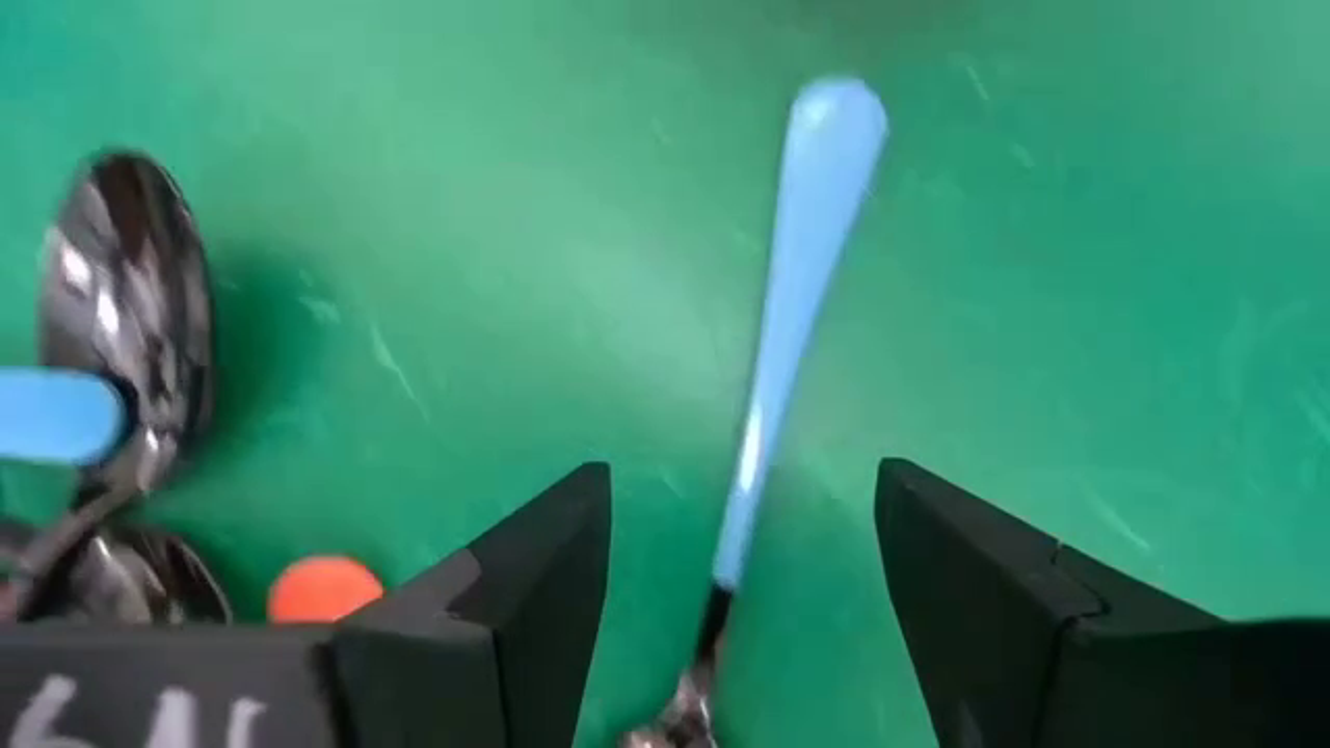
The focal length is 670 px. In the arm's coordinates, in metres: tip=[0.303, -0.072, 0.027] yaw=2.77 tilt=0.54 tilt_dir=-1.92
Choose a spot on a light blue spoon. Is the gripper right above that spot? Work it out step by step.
Light blue spoon: at (63, 408)
Where the gripper would land: (724, 492)
Gap right in the picture ≈ -0.125 m
Gap up in the picture ≈ 0.015 m
Picture right, in the arm's axes = (cos(yaw), sin(yaw)) = (cos(2.77), sin(2.77)) = (-0.932, 0.363)
Picture up, in the arm's axes = (-sin(yaw), cos(yaw)) = (-0.363, -0.932)
Move = gap right × picture right + gap up × picture up = -0.125 × (-0.932, 0.363) + 0.015 × (-0.363, -0.932) = (0.111, -0.059) m
Goal = tip + move = (0.303, -0.072) + (0.111, -0.059) = (0.414, -0.131) m
Distance to move = √(0.111² + (-0.059)²) = 0.126 m
Lined up (within 0.02 m)? 0.126 ≥ 0.02, so no
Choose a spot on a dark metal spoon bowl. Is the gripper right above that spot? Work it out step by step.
Dark metal spoon bowl: at (127, 291)
Where the gripper would land: (724, 492)
Gap right in the picture ≈ -0.108 m
Gap up in the picture ≈ 0.034 m
Picture right, in the arm's axes = (cos(yaw), sin(yaw)) = (cos(2.77), sin(2.77)) = (-0.932, 0.363)
Picture up, in the arm's axes = (-sin(yaw), cos(yaw)) = (-0.363, -0.932)
Move = gap right × picture right + gap up × picture up = -0.108 × (-0.932, 0.363) + 0.034 × (-0.363, -0.932) = (0.088, -0.071) m
Goal = tip + move = (0.303, -0.072) + (0.088, -0.071) = (0.391, -0.143) m
Distance to move = √(0.088² + (-0.071)²) = 0.113 m
Lined up (within 0.02 m)? 0.113 ≥ 0.02, so no
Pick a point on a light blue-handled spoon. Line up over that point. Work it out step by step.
Light blue-handled spoon: at (838, 115)
Where the gripper would land: (724, 492)
Gap right in the picture ≈ 0.026 m
Gap up in the picture ≈ 0.084 m
Picture right, in the arm's axes = (cos(yaw), sin(yaw)) = (cos(2.77), sin(2.77)) = (-0.932, 0.363)
Picture up, in the arm's axes = (-sin(yaw), cos(yaw)) = (-0.363, -0.932)
Move = gap right × picture right + gap up × picture up = 0.026 × (-0.932, 0.363) + 0.084 × (-0.363, -0.932) = (-0.055, -0.069) m
Goal = tip + move = (0.303, -0.072) + (-0.055, -0.069) = (0.248, -0.141) m
Distance to move = √((-0.055)² + (-0.069)²) = 0.088 m
Already lined up (within 0.02 m)? 0.088 ≥ 0.02, so no
